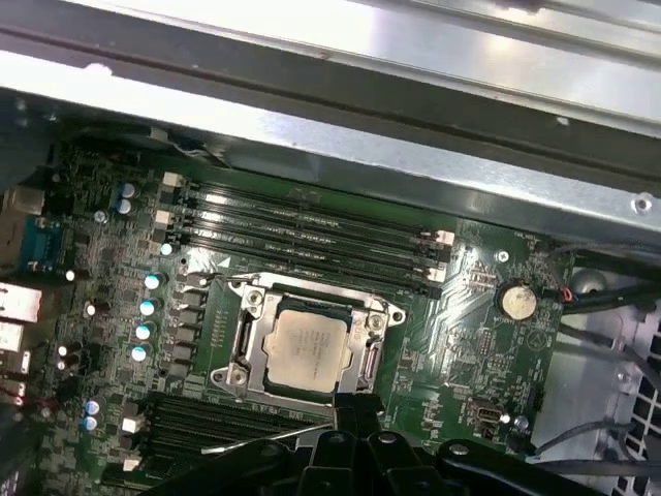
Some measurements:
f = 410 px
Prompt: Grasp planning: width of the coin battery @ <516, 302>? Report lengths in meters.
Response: Roughly 0.022 meters

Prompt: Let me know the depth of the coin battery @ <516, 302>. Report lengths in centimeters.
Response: Roughly 23.6 centimeters

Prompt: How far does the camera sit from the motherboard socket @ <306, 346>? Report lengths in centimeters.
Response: Roughly 23.2 centimeters

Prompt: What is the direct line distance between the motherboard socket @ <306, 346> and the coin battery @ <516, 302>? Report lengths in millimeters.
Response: Roughly 124 millimeters

